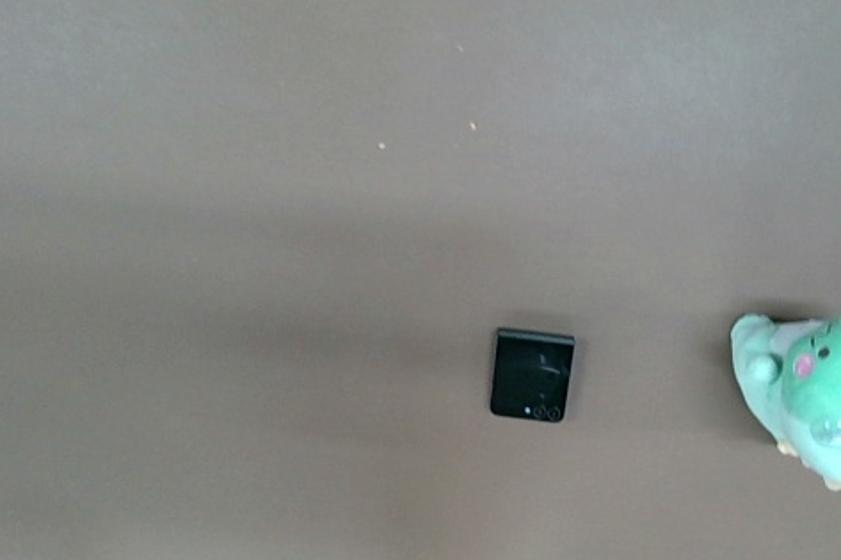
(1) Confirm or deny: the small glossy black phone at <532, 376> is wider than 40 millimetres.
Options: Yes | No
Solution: Yes
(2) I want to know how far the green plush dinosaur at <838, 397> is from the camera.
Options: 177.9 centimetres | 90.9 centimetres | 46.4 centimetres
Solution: 46.4 centimetres
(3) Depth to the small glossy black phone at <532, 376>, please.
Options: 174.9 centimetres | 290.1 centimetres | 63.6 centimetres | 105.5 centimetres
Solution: 63.6 centimetres
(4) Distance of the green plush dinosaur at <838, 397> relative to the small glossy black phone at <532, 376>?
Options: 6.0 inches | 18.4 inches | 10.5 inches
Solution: 10.5 inches
